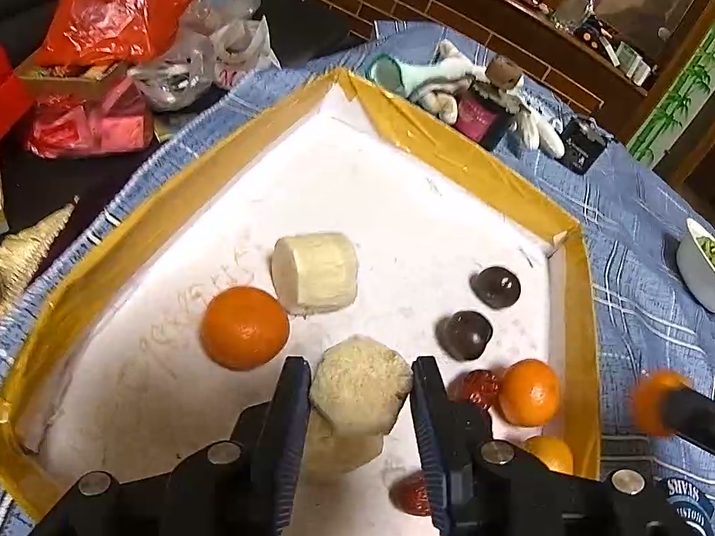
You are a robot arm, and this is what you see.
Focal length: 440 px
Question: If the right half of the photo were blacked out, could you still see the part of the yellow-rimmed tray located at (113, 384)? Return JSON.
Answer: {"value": "yes"}

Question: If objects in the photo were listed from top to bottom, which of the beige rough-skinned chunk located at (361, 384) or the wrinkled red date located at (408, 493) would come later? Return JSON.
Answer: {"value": "the wrinkled red date"}

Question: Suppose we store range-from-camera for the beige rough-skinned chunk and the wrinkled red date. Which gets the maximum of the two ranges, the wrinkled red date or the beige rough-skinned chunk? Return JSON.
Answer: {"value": "the wrinkled red date"}

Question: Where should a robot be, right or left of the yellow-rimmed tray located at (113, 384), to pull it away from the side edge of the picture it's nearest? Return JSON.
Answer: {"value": "right"}

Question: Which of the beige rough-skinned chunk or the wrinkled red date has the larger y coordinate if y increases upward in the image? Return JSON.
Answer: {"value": "the beige rough-skinned chunk"}

